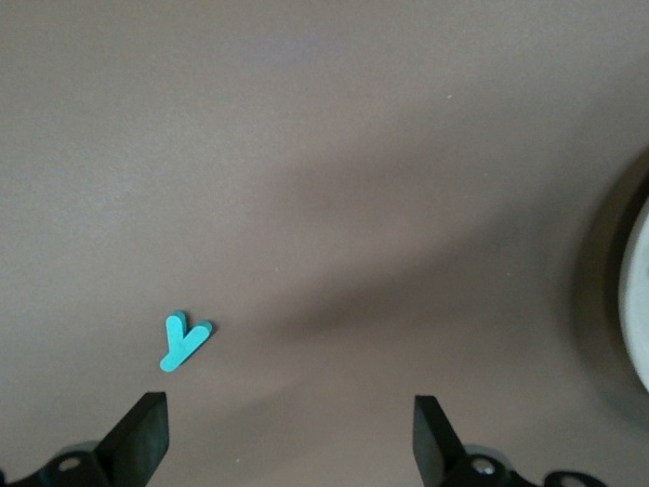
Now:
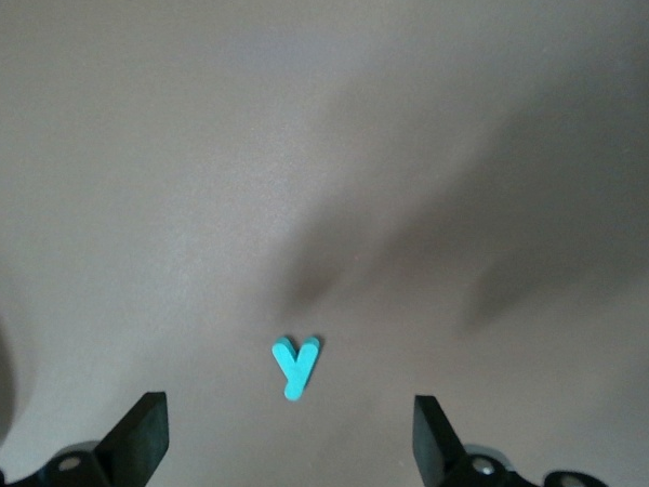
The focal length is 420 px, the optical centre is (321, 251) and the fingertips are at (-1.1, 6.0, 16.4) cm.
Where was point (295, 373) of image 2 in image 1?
[178, 348]
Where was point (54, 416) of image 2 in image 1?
out of view
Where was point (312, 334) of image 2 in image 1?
[208, 319]
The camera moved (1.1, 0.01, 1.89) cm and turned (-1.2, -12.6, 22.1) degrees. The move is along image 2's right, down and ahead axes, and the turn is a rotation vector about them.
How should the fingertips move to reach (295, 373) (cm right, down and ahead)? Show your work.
Match in image 1: (178, 348)
Lens distortion: small
Corrected for the turn = (178, 348) rotated by (1.2, 12.6, -22.1) degrees = (316, 363)
Shift in x = 316 − 295 = 21 px
Pixels from centre = 316 − 321 = -5 px
Depth = (focal length × move right − pixels from centre × move ahead) / shift = (420 × 1.1 − (-5) × 1.89) / 21 = (462 − (-9.45)) / 21 = 471.45 / 21 = 22.4 cm
Right of the camera = (x − centre x) × depth / focal length = (295 − 321) × 22.4 / 420 = -1.4 cm
Down from the camera = (y − centre y) × depth / focal length = (373 − 251) × 22.4 / 420 = 6.5 cm
From the fingertips = (right, down, depth) − fingertips = (-1.4, 6.5, 22.4) − (-1.1, 6.0, 16.4) = (-0.3, 0.5, 6.0) cm
Would the fingertips close on that exact spot? no
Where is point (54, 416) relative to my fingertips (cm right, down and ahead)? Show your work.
Match in image 1: out of view, so can't triangulate
Depth by eye ≈ 25.4 cm
Right of the camera ≈ -16.4 cm
Down from the camera ≈ 10.1 cm
From the fingertips = (right, down, depth) − fingertips = (-16.4, 10.1, 25.4) − (-1.1, 6.0, 16.4) = (-15.3, 4.1, 9.0) cm
Would the fingertips close on that exact spot? no
